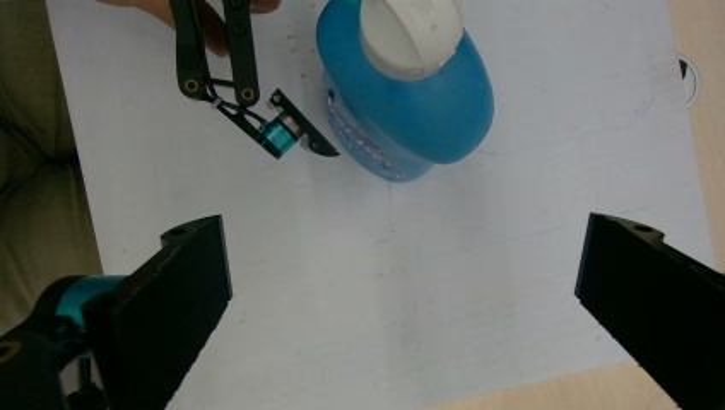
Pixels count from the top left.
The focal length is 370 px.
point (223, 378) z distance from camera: 29 centimetres.
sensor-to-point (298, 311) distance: 30 centimetres.
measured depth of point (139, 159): 29 centimetres.
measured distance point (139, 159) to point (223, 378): 19 centimetres.
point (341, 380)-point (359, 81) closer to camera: Point (359, 81).
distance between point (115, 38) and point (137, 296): 32 centimetres.
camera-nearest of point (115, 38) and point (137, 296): Point (137, 296).
